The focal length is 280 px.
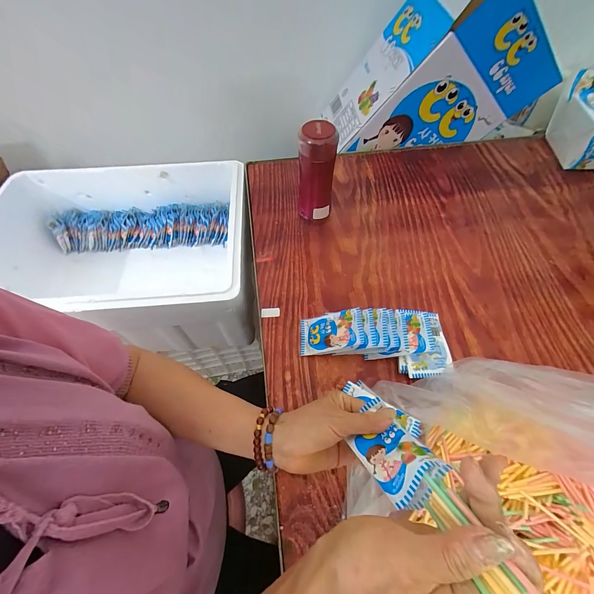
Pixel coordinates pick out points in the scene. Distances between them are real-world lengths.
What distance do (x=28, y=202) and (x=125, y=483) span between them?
2.747 feet

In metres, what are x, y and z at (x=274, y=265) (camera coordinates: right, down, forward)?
(-0.044, -0.061, 0.552)

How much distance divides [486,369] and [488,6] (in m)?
0.641

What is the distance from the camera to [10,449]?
161 millimetres

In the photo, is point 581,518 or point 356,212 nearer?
point 581,518

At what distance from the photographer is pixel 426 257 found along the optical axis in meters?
0.557

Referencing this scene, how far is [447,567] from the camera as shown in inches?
6.29

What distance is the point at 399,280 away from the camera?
0.529 metres

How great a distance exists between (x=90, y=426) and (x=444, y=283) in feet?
1.790

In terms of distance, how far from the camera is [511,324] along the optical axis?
0.474m

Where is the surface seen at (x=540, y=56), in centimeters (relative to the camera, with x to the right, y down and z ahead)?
(51.1, -50.3, 58.8)

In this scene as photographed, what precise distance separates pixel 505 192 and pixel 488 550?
739mm

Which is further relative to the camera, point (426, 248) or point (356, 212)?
point (356, 212)

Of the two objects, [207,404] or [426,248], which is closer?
[207,404]

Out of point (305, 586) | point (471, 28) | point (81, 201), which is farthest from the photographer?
point (81, 201)

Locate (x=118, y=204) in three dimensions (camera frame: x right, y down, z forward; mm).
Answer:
(-489, -253, 767)

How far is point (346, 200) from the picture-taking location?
2.125 feet

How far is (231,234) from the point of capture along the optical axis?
0.768m

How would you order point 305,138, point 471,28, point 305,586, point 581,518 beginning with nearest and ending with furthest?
point 305,586, point 581,518, point 305,138, point 471,28

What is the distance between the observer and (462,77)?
0.615 meters

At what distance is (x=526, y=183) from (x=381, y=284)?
482mm

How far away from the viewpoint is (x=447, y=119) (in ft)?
2.313
